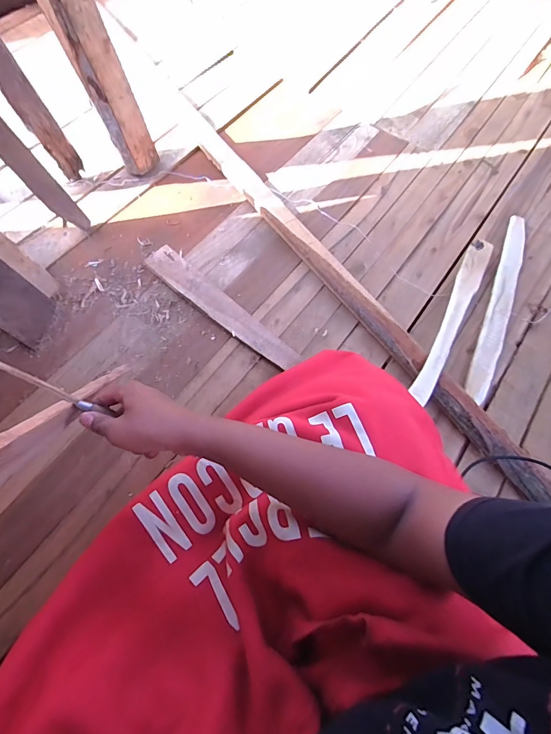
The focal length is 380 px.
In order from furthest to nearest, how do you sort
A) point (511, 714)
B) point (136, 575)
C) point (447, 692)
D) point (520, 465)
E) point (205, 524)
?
point (520, 465) > point (205, 524) > point (136, 575) > point (447, 692) > point (511, 714)

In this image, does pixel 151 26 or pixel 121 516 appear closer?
pixel 121 516

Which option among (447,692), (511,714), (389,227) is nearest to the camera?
(511,714)

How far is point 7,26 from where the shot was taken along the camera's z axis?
1063mm

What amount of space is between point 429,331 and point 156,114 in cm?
83.5

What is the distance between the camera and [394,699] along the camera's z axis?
1.021 feet

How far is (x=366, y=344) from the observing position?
728 millimetres

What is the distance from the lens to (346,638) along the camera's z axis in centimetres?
36.6

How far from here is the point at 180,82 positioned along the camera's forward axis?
3.296ft

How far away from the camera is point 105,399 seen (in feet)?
1.426

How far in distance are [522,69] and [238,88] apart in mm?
805

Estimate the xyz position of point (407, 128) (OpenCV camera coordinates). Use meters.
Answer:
(0.337, -0.609, 0.983)

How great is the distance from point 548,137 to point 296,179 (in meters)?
0.673

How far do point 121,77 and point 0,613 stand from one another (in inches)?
36.28

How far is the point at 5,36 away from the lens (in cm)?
103.4

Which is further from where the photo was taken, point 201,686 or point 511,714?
point 201,686

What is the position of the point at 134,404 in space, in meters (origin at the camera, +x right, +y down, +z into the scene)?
(-0.148, 0.039, 0.403)

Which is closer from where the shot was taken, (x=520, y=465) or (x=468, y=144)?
(x=520, y=465)

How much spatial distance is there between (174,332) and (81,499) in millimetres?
321

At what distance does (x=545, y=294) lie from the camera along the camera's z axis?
798mm

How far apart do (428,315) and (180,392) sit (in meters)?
0.501

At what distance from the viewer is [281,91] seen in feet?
3.372

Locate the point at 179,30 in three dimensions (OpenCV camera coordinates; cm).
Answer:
(-28.2, -98.8, 112.7)
